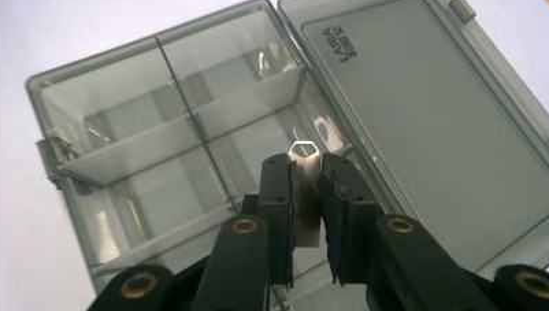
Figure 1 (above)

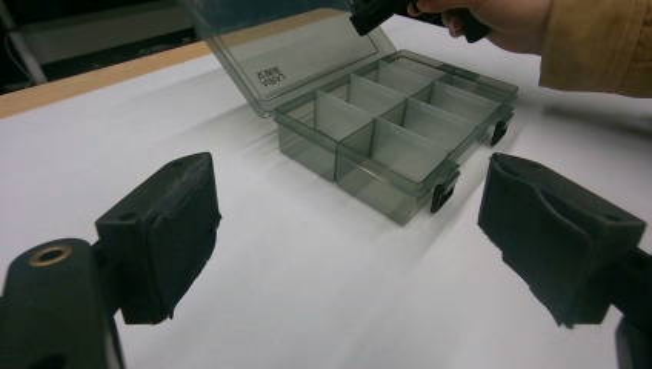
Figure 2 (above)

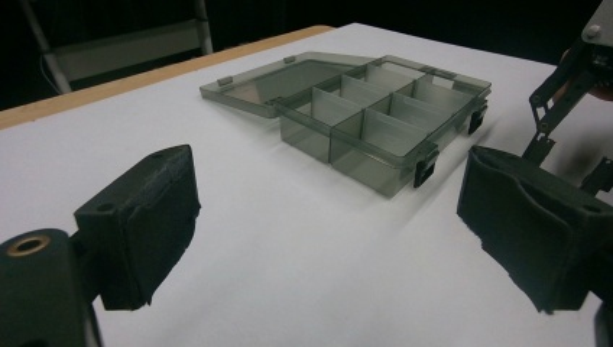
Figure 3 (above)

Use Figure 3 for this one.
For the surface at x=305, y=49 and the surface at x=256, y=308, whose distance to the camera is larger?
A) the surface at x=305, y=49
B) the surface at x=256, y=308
A) the surface at x=305, y=49
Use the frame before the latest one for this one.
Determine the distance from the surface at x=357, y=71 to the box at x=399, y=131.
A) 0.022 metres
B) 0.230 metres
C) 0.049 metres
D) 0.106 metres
D) 0.106 metres
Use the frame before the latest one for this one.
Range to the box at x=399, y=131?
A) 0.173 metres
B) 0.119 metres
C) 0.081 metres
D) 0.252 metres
D) 0.252 metres
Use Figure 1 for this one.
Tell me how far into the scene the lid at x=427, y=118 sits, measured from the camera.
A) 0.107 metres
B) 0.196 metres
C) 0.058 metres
B) 0.196 metres
